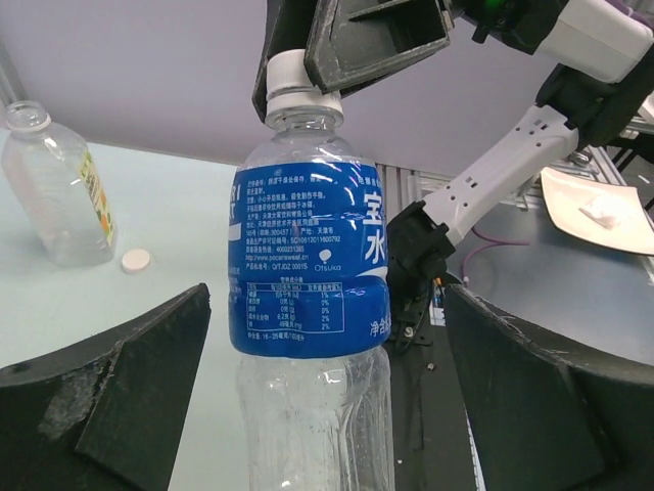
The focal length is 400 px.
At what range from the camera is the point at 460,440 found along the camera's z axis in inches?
18.72

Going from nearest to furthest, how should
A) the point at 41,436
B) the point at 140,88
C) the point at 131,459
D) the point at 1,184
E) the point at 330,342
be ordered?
1. the point at 41,436
2. the point at 131,459
3. the point at 330,342
4. the point at 1,184
5. the point at 140,88

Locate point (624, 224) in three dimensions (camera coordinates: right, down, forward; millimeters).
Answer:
(586, -48, 787)

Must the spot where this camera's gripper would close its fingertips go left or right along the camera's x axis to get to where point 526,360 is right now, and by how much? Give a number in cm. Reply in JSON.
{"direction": "right", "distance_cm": 4.5}

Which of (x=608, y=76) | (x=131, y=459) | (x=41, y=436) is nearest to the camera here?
(x=41, y=436)

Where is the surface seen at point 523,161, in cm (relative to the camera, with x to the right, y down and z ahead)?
(21.9, -9.9, 45.1)

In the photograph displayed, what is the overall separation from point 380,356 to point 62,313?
0.522m

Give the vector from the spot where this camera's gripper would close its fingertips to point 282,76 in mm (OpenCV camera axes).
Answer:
(-17, -85, 7)

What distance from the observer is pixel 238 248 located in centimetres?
15.0

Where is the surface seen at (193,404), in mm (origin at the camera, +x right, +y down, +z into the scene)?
(-161, 183, 466)

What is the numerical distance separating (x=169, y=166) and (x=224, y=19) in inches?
10.70

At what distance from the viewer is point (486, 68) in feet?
2.169

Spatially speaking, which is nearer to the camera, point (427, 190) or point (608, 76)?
point (608, 76)

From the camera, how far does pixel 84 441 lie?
2.92 inches

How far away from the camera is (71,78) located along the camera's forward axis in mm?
742

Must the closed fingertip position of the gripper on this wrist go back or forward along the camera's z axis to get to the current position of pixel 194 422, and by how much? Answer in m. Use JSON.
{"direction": "forward", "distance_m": 0.303}

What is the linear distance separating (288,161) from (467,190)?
15.09 inches

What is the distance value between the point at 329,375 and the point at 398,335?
0.424 metres

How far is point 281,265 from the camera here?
0.141m

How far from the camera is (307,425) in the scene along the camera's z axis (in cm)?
14.3

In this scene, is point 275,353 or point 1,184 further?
point 1,184

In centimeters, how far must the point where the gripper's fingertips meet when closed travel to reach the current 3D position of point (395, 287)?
43.8

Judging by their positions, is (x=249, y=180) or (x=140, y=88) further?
(x=140, y=88)

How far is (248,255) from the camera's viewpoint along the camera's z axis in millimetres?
146

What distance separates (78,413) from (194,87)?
0.767 meters

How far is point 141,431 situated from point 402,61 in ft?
0.579

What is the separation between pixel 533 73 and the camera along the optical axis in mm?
660
